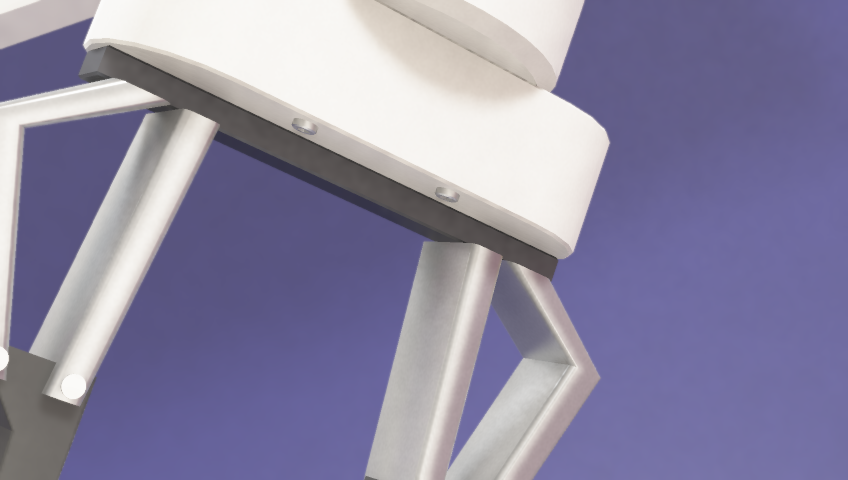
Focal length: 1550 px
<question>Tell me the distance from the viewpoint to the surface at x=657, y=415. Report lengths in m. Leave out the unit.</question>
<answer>1.44</answer>
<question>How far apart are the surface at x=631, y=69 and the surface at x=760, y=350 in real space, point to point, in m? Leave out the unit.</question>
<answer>0.34</answer>
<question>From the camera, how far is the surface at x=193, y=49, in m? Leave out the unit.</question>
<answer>0.28</answer>
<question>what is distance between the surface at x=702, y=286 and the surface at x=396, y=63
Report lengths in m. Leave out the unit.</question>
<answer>1.24</answer>
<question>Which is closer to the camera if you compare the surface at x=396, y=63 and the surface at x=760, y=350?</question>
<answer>surface at x=396, y=63</answer>
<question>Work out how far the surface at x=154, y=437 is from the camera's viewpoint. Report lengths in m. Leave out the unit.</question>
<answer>1.43</answer>
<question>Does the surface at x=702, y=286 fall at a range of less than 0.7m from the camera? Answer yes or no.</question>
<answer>no</answer>
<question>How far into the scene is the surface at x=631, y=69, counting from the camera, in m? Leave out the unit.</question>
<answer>1.62</answer>
